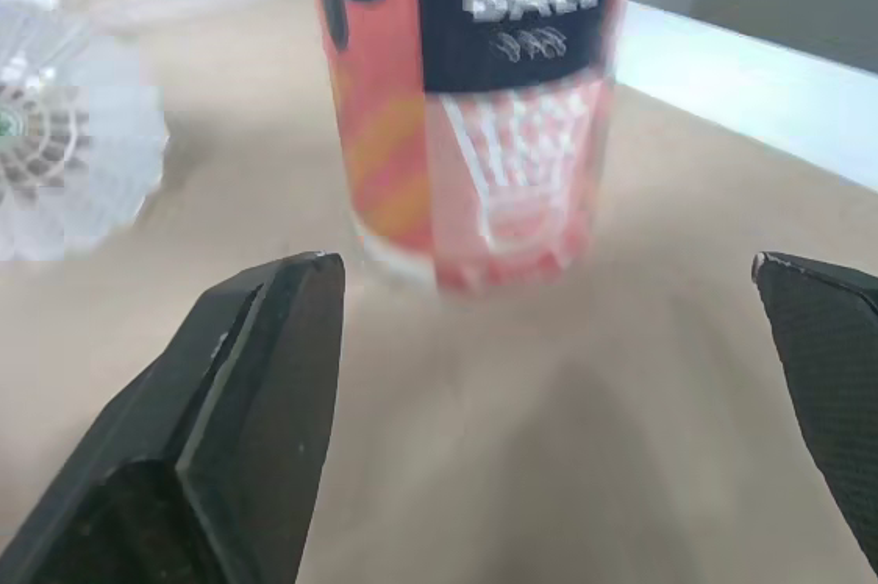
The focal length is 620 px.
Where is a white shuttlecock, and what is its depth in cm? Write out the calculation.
Location: (77, 128)
Edge pixels: (78, 19), (78, 249)
Size in pixels = 249 − 19 = 230 px
Physical size ≈ 5.6 cm
Depth = focal length × physical size ÷ size in pixels = 620 × 5.6 ÷ 230 = 15.1 cm
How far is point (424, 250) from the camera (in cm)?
13.3
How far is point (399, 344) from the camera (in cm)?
12.3
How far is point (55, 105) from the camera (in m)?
0.147
